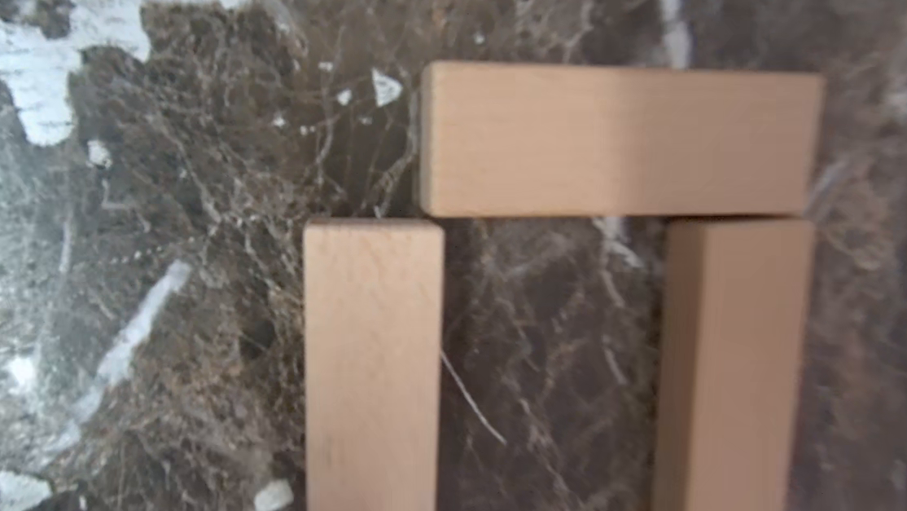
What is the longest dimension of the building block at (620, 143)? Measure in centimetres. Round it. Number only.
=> 9
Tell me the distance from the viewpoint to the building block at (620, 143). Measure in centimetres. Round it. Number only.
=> 12
